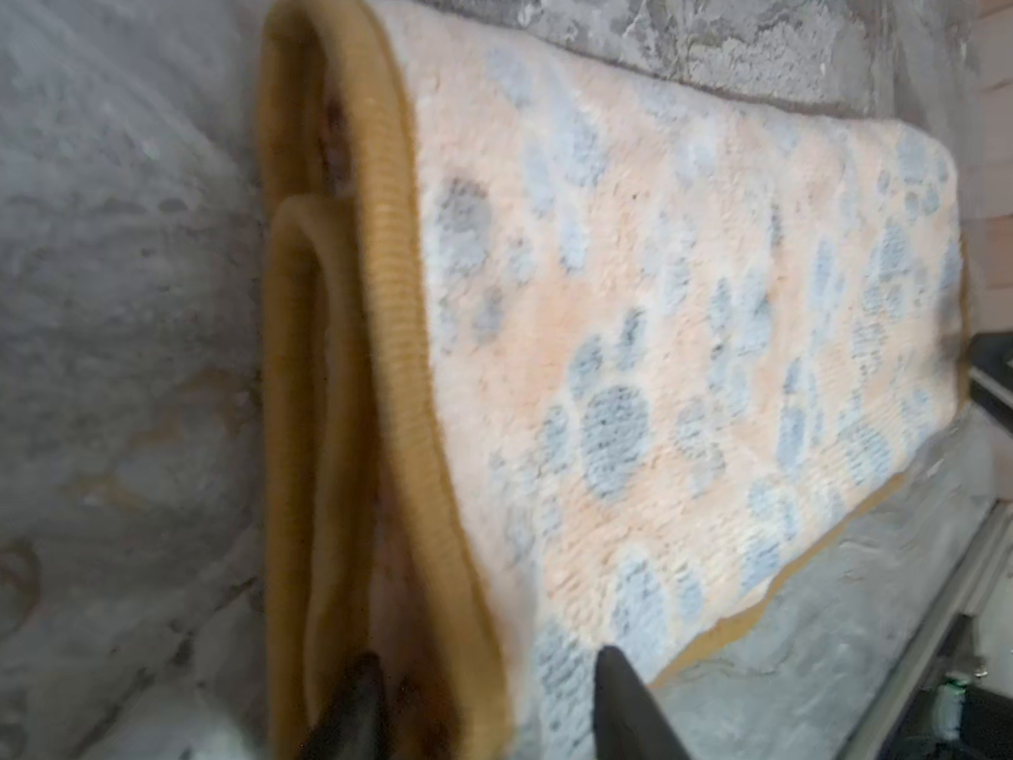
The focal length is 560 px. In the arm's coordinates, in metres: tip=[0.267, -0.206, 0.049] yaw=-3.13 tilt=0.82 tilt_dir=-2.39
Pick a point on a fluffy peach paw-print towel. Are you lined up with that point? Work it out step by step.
Fluffy peach paw-print towel: pixel (613, 290)
Where the gripper would land if lowered vertically: (483, 683)
Offset right in the picture ≈ 0.039 m
Offset up in the picture ≈ 0.067 m
Picture right, in the arm's axes = (cos(yaw), sin(yaw)) = (cos(-3.13), sin(-3.13)) = (-1.000, -0.012)
Picture up, in the arm's axes = (-sin(yaw), cos(yaw)) = (0.012, -1.000)
Move = offset right × picture right + offset up × picture up = 0.039 × (-1.000, -0.012) + 0.067 × (0.012, -1.000) = (-0.038, -0.067) m
New position = tip + move = (0.267, -0.206) + (-0.038, -0.067) = (0.229, -0.273) m
Length of the move = √((-0.038)² + (-0.067)²) = 0.077 m
Lined up (within 0.02 m)? 0.077 ≥ 0.02, so no
